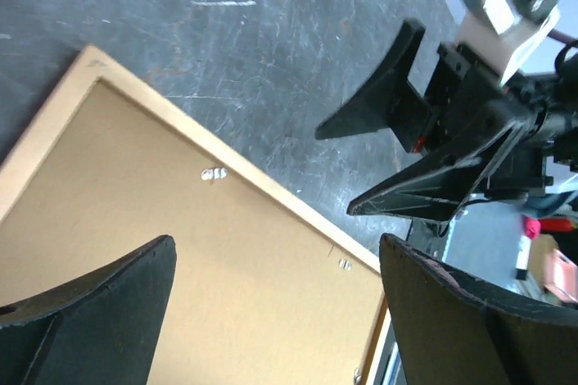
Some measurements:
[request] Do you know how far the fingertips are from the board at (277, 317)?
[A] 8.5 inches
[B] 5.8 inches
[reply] [A]
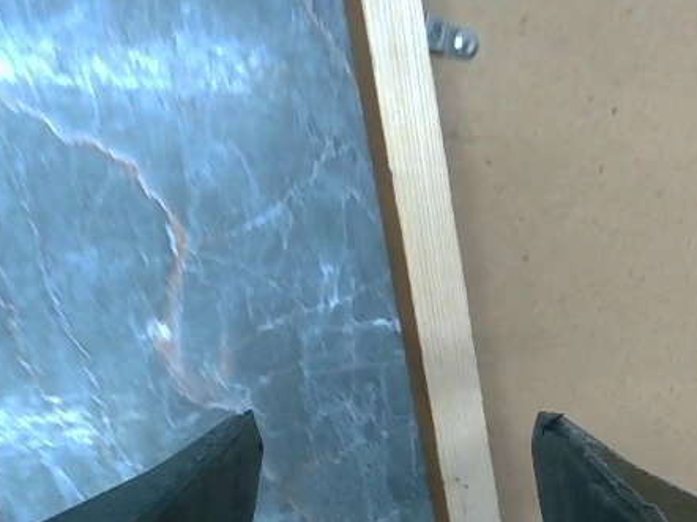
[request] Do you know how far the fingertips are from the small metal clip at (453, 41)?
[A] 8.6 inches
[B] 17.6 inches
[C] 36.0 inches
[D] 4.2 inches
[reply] [D]
